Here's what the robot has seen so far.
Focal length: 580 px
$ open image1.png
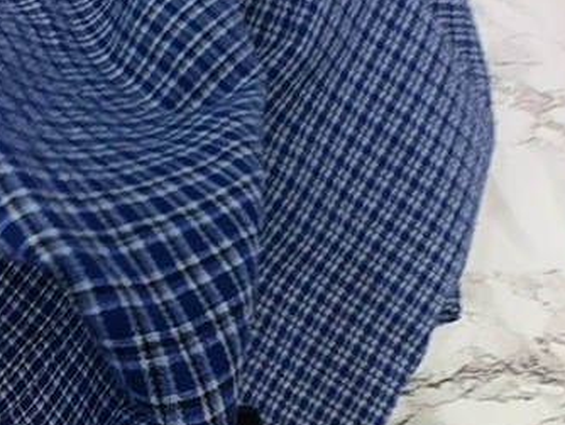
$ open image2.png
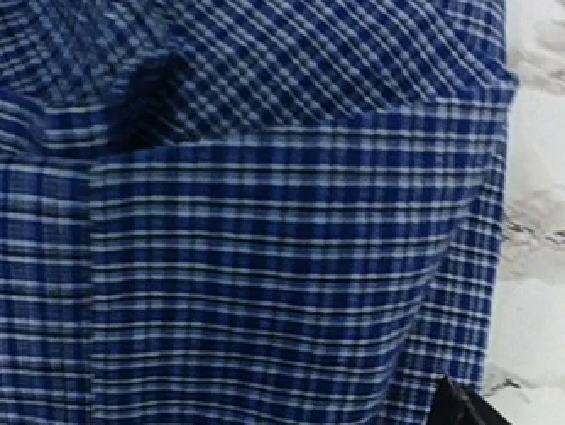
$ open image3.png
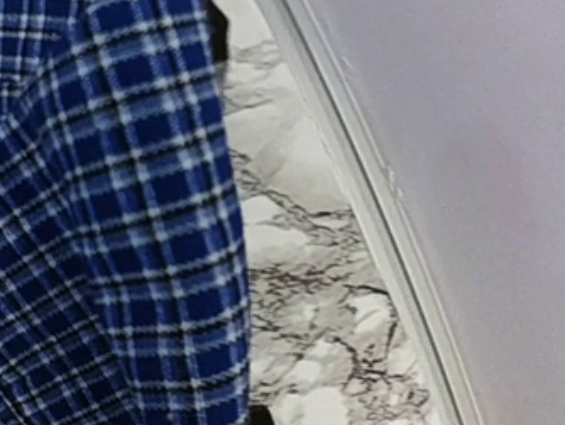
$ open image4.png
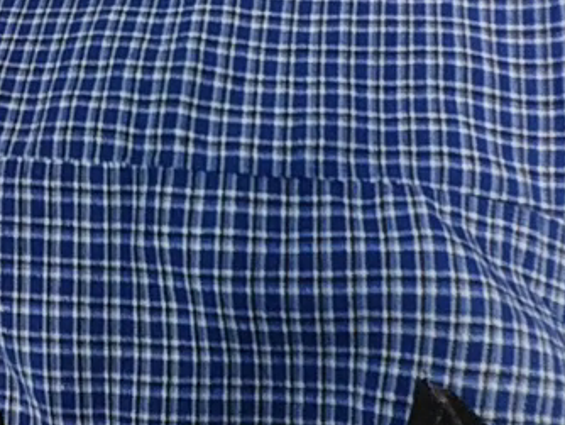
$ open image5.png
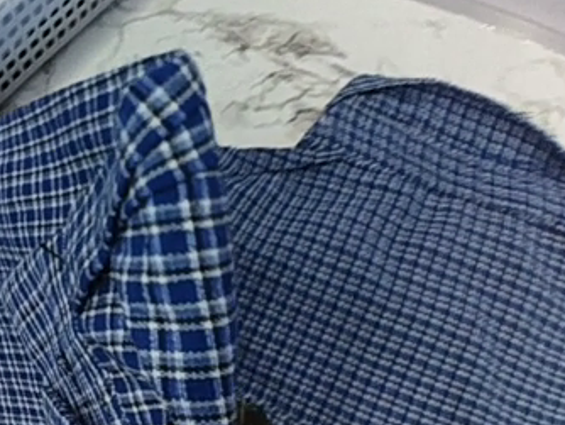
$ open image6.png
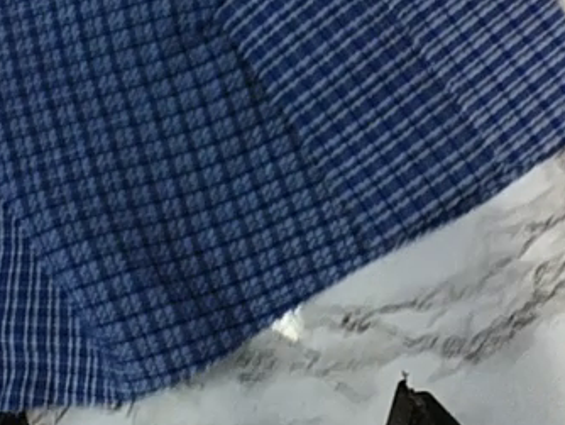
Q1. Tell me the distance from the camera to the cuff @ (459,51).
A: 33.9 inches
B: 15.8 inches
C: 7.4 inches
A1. C

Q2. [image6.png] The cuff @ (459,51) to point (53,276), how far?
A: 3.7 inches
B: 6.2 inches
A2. B

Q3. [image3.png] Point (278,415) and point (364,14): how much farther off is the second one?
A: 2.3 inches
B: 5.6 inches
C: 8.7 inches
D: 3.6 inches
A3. A

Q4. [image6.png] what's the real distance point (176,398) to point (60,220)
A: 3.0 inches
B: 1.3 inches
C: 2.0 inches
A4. A

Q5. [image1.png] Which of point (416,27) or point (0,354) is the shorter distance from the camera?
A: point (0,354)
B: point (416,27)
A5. A

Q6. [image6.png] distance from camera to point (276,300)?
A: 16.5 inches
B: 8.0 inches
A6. B

